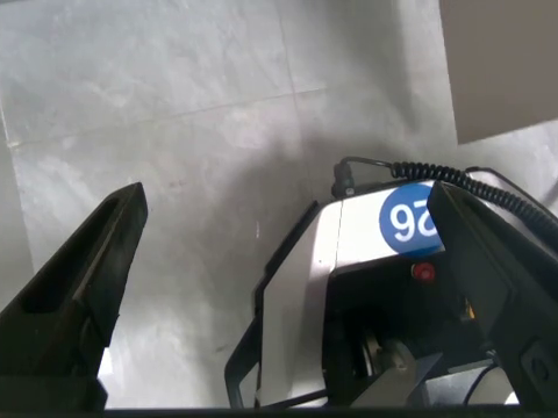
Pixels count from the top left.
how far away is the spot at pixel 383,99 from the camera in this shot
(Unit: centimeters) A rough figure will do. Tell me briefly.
Around 76 cm.
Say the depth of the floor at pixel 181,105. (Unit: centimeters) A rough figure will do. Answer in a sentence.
I'd say 73 cm.
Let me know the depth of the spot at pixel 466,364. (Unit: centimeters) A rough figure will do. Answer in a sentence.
I'd estimate 49 cm.
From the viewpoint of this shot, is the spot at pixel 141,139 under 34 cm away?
No.
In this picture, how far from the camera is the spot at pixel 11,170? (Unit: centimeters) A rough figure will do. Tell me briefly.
70 cm or so.
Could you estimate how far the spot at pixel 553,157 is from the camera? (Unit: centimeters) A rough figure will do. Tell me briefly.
Roughly 79 cm from the viewpoint.
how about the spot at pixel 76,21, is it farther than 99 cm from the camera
No.
